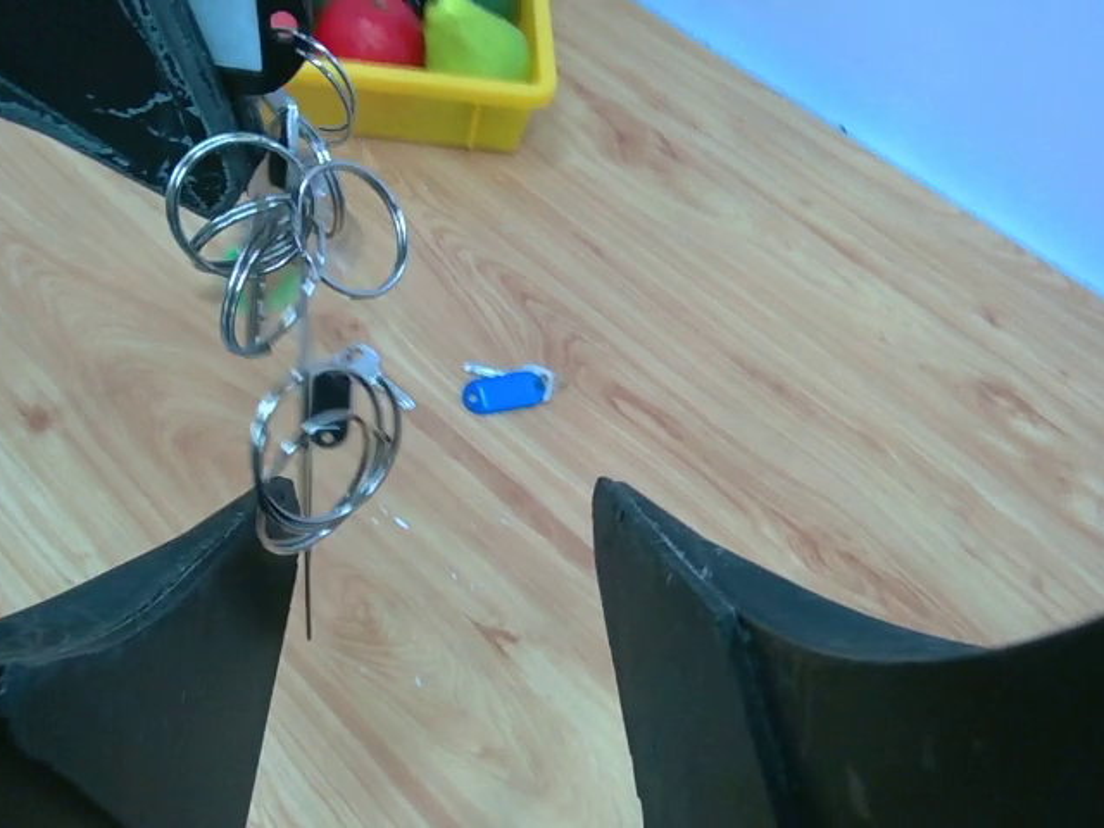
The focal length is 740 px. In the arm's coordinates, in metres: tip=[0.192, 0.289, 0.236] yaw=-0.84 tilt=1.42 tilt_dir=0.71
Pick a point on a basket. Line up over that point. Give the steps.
Basket: at (418, 107)
Spot straight below the gripper: (377, 700)
Error right in the image ~ 0.008 m
Error up in the image ~ 0.364 m
Image right, in the arm's axes = (cos(yaw), sin(yaw)) = (cos(-0.84), sin(-0.84)) = (0.667, -0.745)
Image up, in the arm's axes = (-sin(yaw), cos(yaw)) = (0.745, 0.667)
Move = error right * image right + error up * image up = 0.008 * (0.667, -0.745) + 0.364 * (0.745, 0.667) = (0.277, 0.237) m
New position = tip + move = (0.192, 0.289) + (0.277, 0.237) = (0.469, 0.526) m
Distance to move = sqrt(0.277**2 + 0.237**2) = 0.365 m
Lined up before moving (within 0.02 m)? 0.365 >= 0.02, so no
